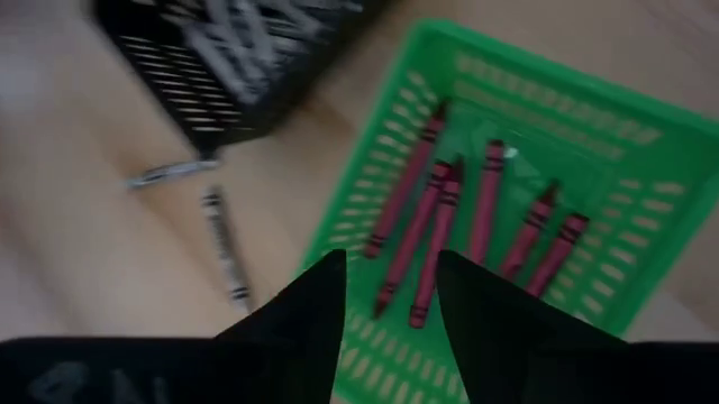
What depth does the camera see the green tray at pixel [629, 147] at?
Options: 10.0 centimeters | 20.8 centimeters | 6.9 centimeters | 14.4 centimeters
14.4 centimeters
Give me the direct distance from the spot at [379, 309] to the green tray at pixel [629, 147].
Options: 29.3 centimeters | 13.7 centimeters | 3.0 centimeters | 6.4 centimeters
13.7 centimeters
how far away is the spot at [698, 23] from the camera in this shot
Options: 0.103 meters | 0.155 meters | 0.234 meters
0.155 meters
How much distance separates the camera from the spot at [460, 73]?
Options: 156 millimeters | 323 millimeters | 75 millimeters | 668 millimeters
156 millimeters
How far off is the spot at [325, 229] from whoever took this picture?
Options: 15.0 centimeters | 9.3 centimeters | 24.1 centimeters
15.0 centimeters
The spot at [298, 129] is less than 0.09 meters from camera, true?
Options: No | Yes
No
